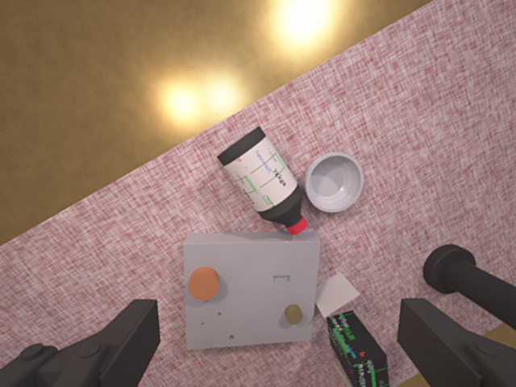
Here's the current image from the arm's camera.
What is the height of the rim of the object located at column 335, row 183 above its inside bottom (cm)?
around 2.7 cm
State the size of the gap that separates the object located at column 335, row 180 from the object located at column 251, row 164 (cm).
around 0.9 cm
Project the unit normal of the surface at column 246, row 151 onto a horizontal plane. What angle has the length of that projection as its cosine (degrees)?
around 89°
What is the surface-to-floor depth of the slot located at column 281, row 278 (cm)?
around 0.4 cm
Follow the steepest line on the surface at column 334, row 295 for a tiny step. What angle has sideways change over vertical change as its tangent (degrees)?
around 0°
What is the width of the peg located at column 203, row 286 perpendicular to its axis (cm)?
around 4.1 cm
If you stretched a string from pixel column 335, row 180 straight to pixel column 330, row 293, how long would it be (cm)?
around 18.1 cm
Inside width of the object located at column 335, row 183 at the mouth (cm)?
around 7.9 cm
